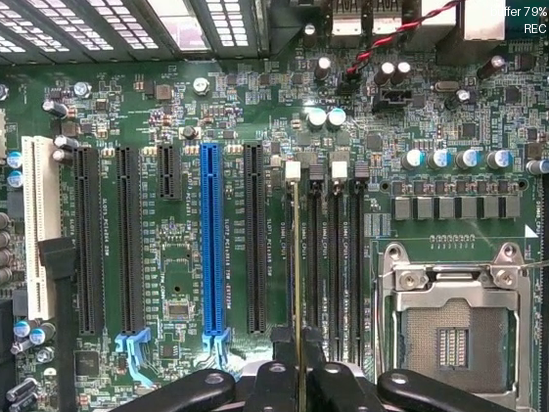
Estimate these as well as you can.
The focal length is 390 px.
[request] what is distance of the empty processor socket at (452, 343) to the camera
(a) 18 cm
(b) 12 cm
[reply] (a)
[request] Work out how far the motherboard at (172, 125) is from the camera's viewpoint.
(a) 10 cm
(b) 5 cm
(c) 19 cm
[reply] (c)
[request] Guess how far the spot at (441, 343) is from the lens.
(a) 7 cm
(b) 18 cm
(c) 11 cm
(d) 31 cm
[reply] (b)
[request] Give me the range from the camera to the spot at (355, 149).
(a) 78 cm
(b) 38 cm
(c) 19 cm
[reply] (c)
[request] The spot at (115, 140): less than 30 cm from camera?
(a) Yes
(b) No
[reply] (a)
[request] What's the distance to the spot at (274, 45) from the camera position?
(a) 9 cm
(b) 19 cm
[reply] (b)
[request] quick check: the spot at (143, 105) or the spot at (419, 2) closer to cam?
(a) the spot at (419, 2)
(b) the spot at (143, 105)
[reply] (a)
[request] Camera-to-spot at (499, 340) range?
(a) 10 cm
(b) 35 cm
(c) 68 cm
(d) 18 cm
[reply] (d)
